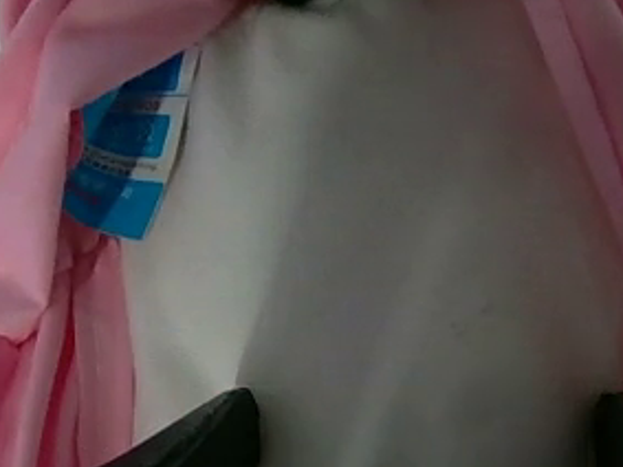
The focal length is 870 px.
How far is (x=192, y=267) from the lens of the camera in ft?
0.573

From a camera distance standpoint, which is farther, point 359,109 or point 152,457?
point 359,109

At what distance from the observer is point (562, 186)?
0.542 ft

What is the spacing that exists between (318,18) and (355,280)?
0.051 m

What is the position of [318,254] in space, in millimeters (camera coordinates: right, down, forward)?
(2, 4, 167)

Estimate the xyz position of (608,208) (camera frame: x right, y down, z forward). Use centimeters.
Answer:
(5.8, -0.5, 16.4)

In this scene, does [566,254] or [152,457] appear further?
[566,254]

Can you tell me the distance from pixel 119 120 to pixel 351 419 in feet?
0.246

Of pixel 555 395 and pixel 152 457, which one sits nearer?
pixel 152 457

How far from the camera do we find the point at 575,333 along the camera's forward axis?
0.525ft

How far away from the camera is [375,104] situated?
17.1 centimetres

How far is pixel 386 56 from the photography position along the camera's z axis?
172 mm

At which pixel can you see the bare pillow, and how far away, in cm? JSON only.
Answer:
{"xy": [419, 210], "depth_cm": 16.7}

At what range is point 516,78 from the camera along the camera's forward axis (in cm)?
17.0

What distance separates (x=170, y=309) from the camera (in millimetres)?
176

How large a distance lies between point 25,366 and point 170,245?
0.037 metres

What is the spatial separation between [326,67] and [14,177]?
0.061 metres

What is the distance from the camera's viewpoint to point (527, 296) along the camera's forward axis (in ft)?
0.529
